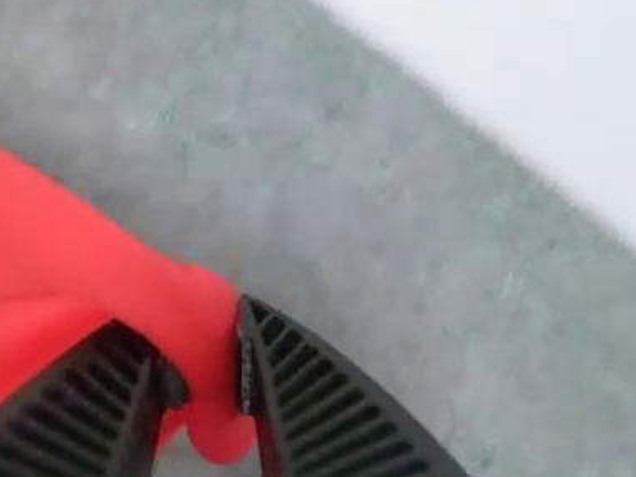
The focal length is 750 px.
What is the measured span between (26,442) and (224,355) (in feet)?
0.138

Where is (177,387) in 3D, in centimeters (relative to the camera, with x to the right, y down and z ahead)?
(-2.2, 2.3, 11.9)

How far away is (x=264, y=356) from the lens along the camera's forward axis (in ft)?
0.370

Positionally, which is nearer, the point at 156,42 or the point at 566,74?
the point at 156,42

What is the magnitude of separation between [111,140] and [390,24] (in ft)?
0.508

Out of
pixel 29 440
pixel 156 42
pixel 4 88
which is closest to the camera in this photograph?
pixel 29 440

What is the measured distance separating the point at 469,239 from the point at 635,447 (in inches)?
4.87

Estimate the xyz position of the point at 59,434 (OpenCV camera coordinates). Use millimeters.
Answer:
(-32, 24, 93)

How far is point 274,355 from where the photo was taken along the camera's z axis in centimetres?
11.5

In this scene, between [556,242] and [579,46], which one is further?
[556,242]

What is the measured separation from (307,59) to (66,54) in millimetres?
111

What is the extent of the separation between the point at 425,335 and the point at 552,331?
0.251 feet

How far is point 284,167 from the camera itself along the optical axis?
313 mm

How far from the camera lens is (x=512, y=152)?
393 millimetres

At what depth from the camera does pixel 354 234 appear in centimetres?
32.2

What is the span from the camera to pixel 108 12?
290 mm

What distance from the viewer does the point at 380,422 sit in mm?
98

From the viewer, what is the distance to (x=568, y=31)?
33.6cm

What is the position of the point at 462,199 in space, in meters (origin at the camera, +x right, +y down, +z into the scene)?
(0.068, -0.019, 0.363)

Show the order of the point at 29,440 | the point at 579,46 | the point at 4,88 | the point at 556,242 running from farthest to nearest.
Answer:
the point at 556,242 > the point at 579,46 > the point at 4,88 > the point at 29,440

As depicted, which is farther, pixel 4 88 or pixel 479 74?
pixel 479 74

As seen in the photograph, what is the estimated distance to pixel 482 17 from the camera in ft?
1.126

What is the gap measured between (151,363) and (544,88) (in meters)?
0.298
